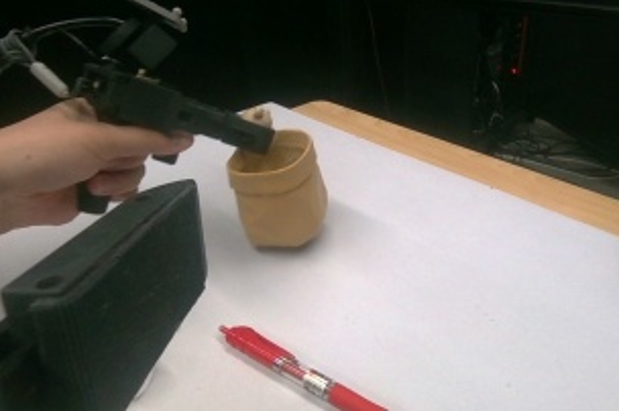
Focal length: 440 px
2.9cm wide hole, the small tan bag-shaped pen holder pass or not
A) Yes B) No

B) No

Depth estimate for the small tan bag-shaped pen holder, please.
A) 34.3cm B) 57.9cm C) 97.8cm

A) 34.3cm

